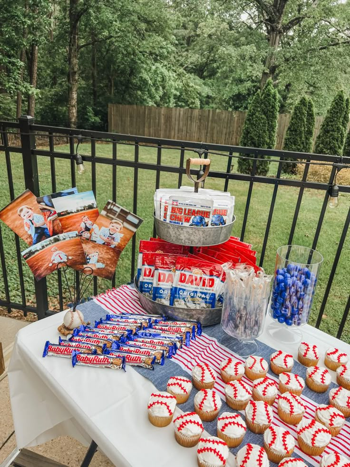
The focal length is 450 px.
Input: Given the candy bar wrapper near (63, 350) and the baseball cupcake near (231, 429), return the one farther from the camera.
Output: the candy bar wrapper
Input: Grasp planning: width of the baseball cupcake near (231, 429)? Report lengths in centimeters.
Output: 6.1 centimeters
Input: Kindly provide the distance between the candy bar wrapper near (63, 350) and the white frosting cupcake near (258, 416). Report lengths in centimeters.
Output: 50.7 centimeters
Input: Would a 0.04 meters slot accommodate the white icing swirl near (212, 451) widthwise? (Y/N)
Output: N
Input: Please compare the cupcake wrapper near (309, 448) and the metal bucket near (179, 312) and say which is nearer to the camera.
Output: the cupcake wrapper
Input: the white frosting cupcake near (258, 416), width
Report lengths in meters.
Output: 0.069 meters
